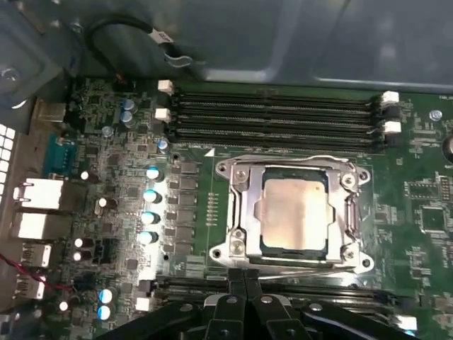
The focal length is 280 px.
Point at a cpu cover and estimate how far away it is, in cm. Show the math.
Location: (241, 212)
Opposite edges: (291, 159), (291, 274)
Apparent span = 274 - 159 = 115 px
Real span ≈ 7.3 cm
Distance from the camera = focal length × real span / apparent span = 280 × 7.3 / 115 = 17.8 cm
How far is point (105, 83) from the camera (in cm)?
20.3
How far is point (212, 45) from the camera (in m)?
0.17
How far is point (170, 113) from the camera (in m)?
0.18
